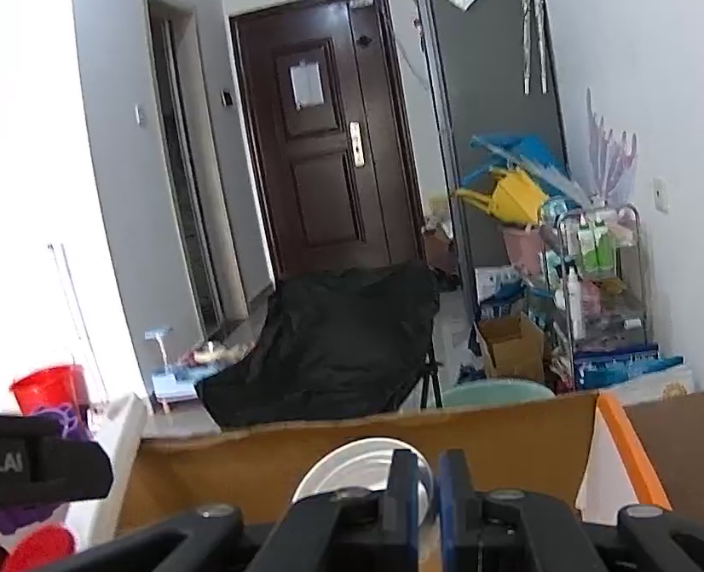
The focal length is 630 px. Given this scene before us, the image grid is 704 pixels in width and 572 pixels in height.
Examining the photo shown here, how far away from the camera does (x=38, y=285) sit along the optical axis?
8.573ft

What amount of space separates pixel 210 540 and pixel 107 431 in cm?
27.5

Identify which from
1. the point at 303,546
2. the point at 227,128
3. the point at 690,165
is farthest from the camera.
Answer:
the point at 227,128

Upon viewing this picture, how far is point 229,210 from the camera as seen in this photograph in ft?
13.431

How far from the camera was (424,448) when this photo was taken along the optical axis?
0.993ft

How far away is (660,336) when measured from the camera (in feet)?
5.444

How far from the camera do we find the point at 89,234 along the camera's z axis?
8.346ft

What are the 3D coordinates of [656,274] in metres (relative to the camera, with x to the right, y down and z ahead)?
(0.858, -0.040, 1.654)

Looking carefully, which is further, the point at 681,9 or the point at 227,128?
the point at 227,128

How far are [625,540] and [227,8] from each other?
4836 mm

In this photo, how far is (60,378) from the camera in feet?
8.460

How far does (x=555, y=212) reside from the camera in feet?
6.695

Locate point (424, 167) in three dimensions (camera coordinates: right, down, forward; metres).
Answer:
(0.507, -0.842, 4.441)

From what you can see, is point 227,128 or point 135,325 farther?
point 227,128

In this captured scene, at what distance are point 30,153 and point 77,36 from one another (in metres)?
0.541

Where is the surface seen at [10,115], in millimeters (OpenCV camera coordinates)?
(-1532, -760, 2462)

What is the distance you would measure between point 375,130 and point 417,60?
1.917 ft

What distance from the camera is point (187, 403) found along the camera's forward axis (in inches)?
105.85

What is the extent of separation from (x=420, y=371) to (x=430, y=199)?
322.2 centimetres

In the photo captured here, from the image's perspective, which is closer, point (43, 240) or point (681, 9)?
point (681, 9)

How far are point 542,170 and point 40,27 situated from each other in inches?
85.36

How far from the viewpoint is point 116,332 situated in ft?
8.630

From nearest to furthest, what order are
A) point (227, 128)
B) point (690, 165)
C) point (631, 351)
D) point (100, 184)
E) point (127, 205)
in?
point (690, 165), point (631, 351), point (100, 184), point (127, 205), point (227, 128)
